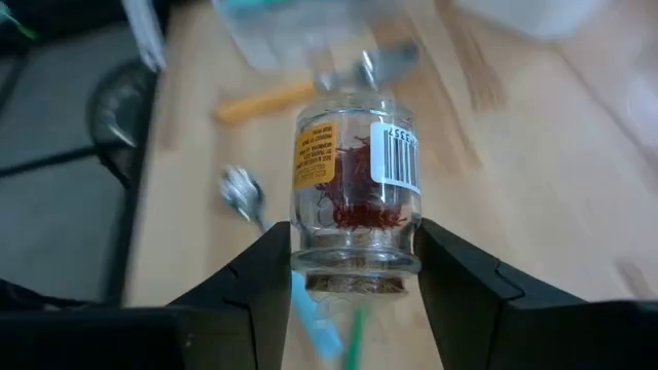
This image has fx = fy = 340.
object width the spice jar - 4 cm
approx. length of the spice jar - 5 cm
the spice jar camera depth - 9 cm
